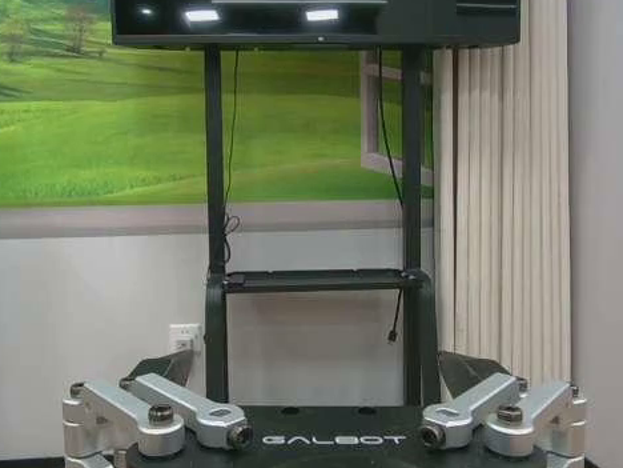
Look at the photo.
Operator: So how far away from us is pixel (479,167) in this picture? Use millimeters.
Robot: Approximately 1391 mm.
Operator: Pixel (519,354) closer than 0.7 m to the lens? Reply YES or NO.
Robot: NO
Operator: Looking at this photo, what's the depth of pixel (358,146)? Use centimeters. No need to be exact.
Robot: Its depth is about 149 cm.
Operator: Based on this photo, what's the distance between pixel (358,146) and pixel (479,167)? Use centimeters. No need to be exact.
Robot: Approximately 33 cm.
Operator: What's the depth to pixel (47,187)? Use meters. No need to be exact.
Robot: I'd estimate 1.38 m.
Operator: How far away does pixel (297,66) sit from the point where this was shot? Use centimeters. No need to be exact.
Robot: The depth is 145 cm.
